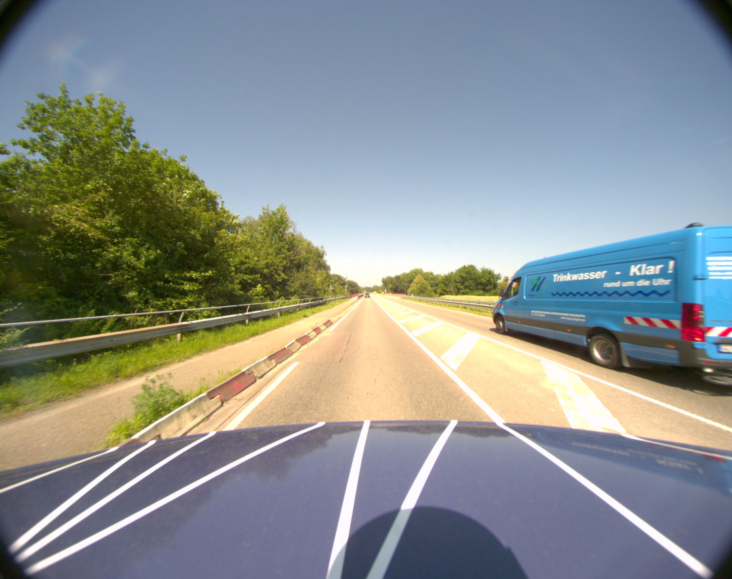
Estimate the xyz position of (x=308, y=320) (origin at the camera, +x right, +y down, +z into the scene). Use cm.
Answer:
(-369, 175, 1622)

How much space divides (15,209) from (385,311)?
33.2ft

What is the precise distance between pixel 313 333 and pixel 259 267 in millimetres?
10562

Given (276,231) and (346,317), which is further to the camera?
(276,231)

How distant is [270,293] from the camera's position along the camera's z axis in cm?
1880

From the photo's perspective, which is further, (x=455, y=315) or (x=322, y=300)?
(x=322, y=300)

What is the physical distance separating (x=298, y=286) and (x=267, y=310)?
686 cm

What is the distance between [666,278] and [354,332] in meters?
9.10

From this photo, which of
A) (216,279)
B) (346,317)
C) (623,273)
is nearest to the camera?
(623,273)

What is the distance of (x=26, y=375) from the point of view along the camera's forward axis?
4.71 meters

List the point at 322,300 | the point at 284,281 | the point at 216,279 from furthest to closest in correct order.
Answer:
the point at 322,300 → the point at 284,281 → the point at 216,279

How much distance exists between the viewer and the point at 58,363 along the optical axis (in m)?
5.26

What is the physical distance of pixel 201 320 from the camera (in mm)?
8959

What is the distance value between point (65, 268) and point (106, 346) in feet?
14.0

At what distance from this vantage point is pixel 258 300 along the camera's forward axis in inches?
573

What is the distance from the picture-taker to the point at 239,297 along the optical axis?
12648mm

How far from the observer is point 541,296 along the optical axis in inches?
282

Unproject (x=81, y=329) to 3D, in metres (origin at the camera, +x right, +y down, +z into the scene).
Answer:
(-6.35, 0.81, 5.72)

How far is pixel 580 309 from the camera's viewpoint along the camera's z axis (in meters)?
5.74

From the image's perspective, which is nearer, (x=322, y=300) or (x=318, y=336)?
(x=318, y=336)

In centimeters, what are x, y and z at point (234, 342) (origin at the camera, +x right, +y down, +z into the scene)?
(-441, 167, 853)

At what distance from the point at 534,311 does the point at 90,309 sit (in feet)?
40.8

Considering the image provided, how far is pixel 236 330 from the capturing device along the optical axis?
9.76m
